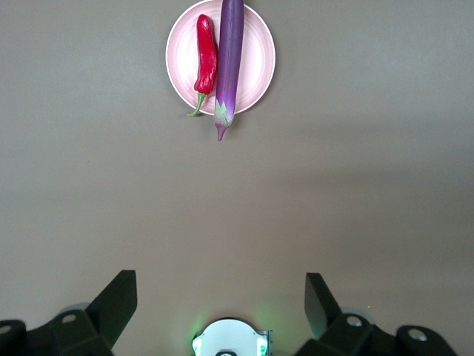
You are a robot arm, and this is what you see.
Question: Give the distance from the end effector fingertips to the purple eggplant near 231,38. (in cm) Digits only.
Answer: 43.4

